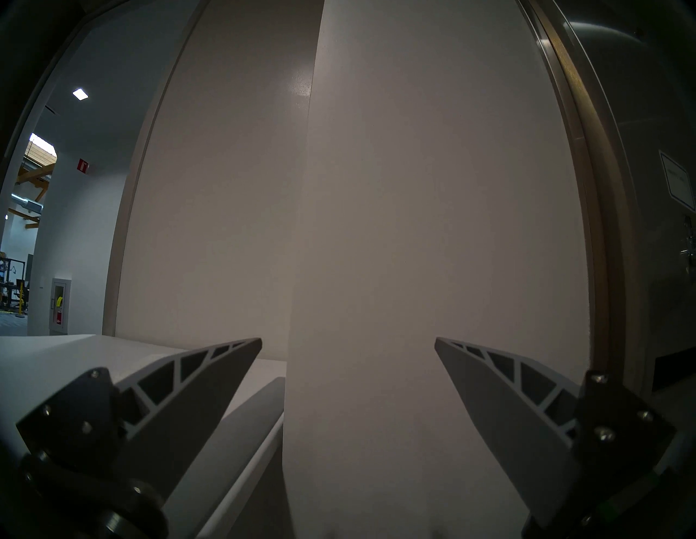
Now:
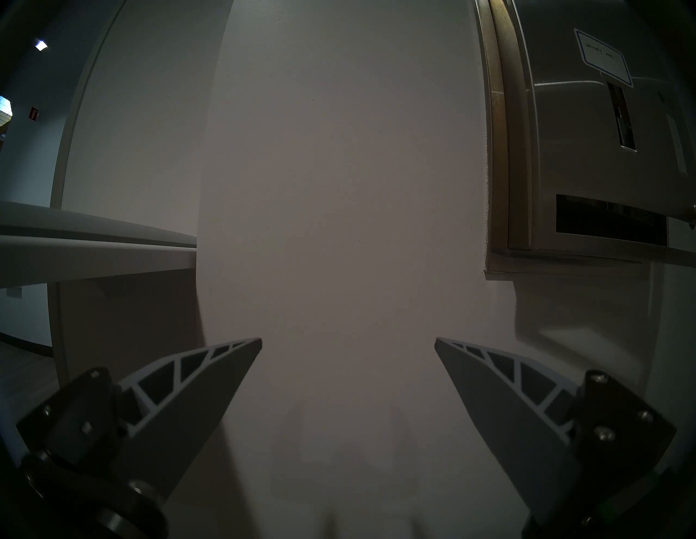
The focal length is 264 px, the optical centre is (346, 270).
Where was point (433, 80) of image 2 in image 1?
[533, 222]
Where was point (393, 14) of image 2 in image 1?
[484, 140]
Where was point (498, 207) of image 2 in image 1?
[600, 364]
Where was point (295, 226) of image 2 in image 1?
[390, 406]
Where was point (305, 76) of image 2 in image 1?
[396, 231]
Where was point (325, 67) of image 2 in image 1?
[417, 219]
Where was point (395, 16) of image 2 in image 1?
[487, 144]
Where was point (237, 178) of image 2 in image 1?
[326, 353]
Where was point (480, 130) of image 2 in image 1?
[582, 275]
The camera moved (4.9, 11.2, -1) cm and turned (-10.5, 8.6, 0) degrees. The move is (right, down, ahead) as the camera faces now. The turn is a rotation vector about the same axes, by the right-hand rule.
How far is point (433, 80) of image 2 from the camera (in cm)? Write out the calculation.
Same point in image 1: (533, 222)
Lens distortion: too large to triangulate
Depth ≈ 25.5 cm
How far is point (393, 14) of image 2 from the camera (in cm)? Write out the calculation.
Same point in image 1: (484, 140)
Lens distortion: too large to triangulate
Depth ≈ 24.4 cm
